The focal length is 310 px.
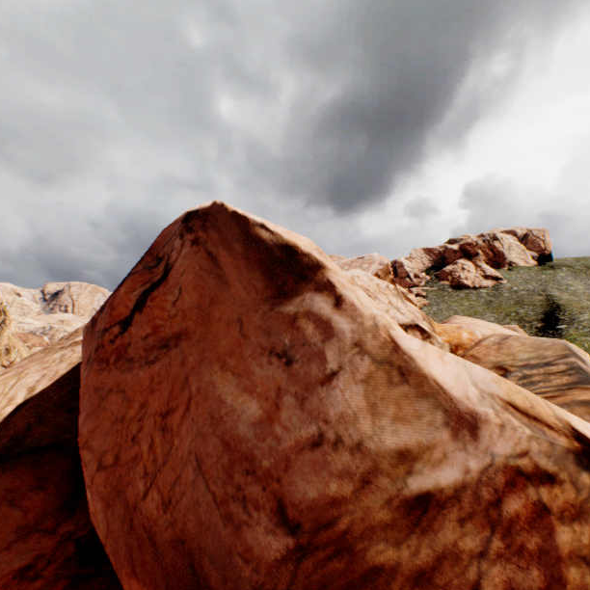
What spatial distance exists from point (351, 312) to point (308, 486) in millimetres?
2473

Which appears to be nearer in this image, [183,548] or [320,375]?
[320,375]

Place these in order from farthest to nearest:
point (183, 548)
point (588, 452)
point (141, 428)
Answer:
point (141, 428), point (183, 548), point (588, 452)

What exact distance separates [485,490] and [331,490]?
1.90 meters

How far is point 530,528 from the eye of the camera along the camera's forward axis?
3731 millimetres

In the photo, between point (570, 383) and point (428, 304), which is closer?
point (570, 383)

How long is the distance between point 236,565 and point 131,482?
10.9 feet

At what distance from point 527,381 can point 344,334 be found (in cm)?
1162

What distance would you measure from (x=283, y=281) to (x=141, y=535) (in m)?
5.49

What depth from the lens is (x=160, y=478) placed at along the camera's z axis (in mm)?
5570

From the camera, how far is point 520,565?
3.65 m

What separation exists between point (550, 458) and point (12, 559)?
11.3 meters

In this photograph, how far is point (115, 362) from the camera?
23.5ft

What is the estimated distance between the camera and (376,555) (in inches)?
149

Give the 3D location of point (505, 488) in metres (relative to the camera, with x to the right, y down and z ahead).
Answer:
(2.62, 2.41, 3.80)

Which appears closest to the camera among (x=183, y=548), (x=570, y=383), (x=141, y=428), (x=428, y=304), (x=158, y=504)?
(x=183, y=548)

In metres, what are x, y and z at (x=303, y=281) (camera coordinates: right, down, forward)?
(0.14, -0.23, 5.18)

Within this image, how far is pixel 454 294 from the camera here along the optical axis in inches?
3049

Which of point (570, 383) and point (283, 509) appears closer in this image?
point (283, 509)

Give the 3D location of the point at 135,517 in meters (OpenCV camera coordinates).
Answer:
(-3.08, 4.30, 5.89)

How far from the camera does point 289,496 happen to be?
4131 mm

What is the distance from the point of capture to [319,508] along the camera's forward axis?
3.99m

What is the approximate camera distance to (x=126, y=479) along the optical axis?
6.40 metres
